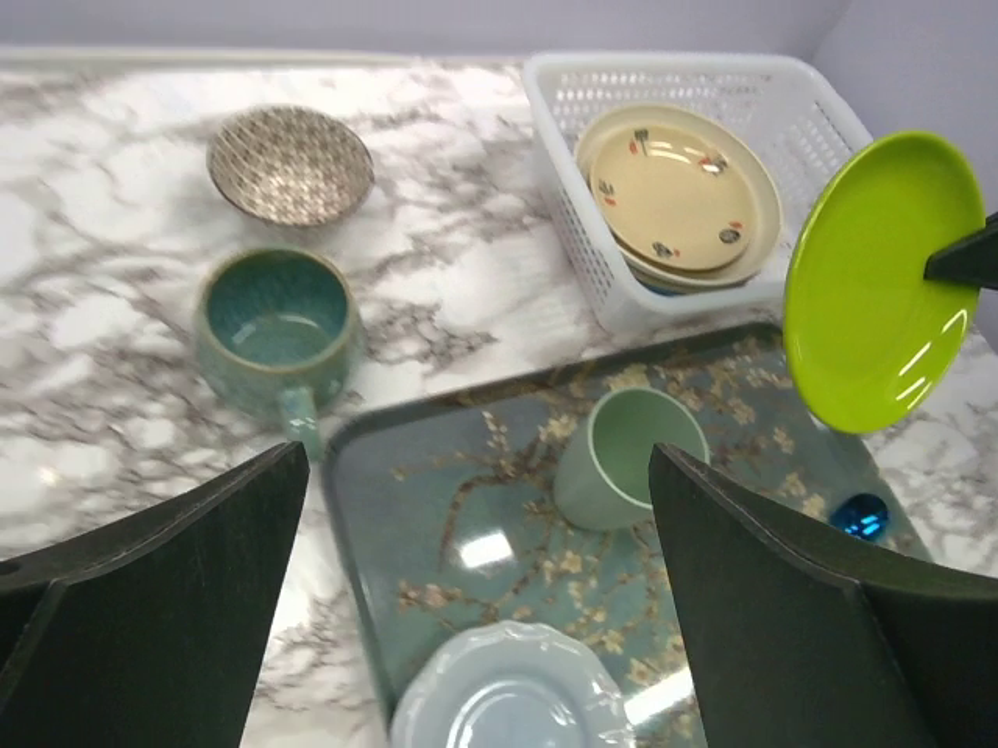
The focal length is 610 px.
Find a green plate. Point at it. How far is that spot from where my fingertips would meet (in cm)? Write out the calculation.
Where the fingertips would meet: at (477, 458), depth ≈ 14.9 cm
Green plate: at (874, 281), depth ≈ 33.0 cm
Ahead = object depth − fingertip depth = 33.0 − 14.9 = 18.1 cm
Right of the fingertips ≈ 20.8 cm
Down from the fingertips ≈ -7.3 cm
Straight-line distance = √(ahead² + right² + down²) = √(18.1² + 20.8² + (-7.3)²) = 28.5 cm
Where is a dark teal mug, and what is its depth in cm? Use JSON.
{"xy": [278, 328], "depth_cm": 43.8}
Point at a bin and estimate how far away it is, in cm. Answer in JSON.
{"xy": [686, 64], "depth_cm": 57.3}
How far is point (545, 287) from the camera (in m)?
0.539
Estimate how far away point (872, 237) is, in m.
0.319
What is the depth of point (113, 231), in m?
0.456
